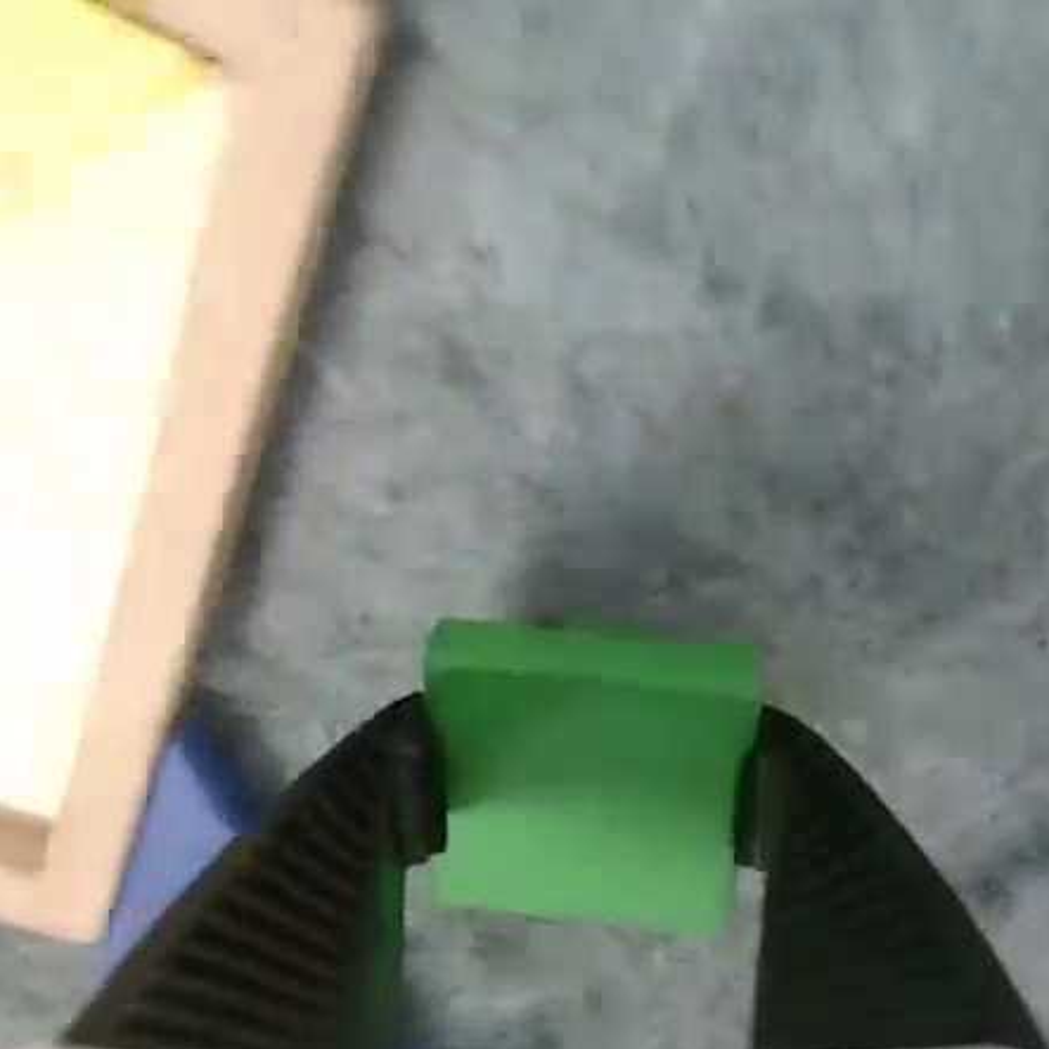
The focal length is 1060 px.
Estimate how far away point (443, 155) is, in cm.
10.9
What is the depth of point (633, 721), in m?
0.117
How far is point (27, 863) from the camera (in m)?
0.140
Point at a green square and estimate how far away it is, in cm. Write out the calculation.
Pixel: (590, 770)
Opposite edges: (444, 767), (736, 791)
Size in the image = √((736 − 444)² + (791 − 767)²) = 293 px
True size ≈ 3.4 cm
Depth = focal length × true size / size in the image = 1060 × 3.4 / 293 = 12.3 cm
